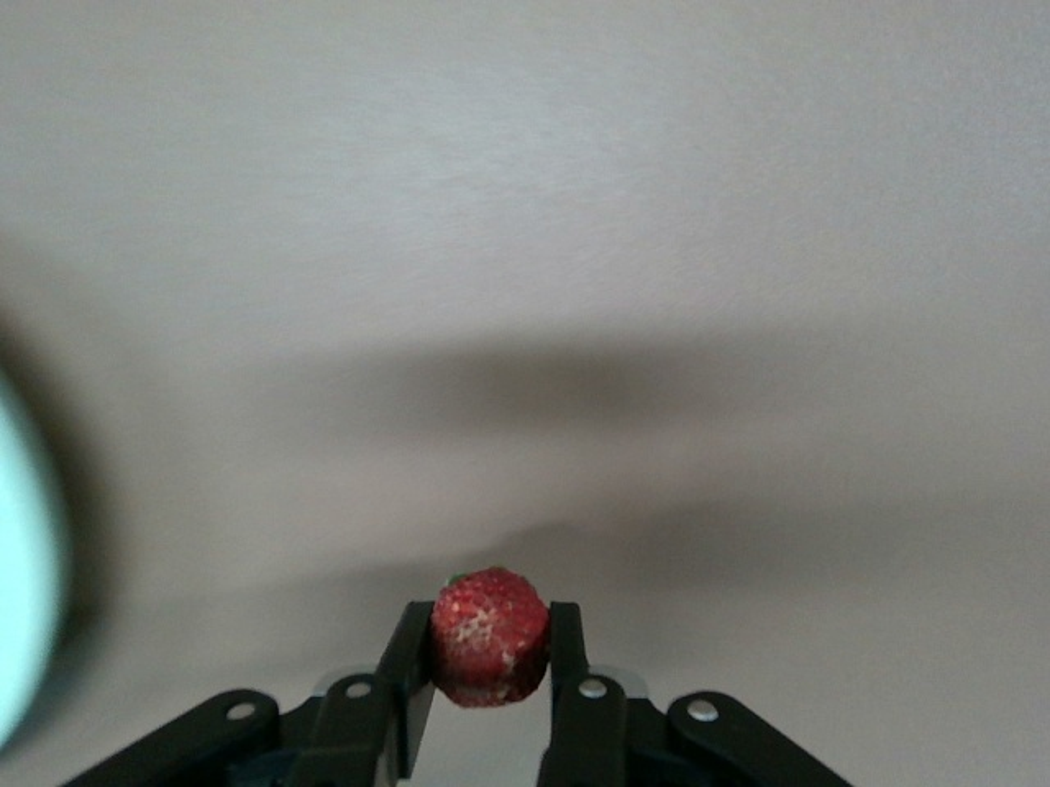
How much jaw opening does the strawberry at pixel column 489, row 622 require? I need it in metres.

about 0.026 m

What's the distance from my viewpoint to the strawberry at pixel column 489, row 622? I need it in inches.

about 5.4 in

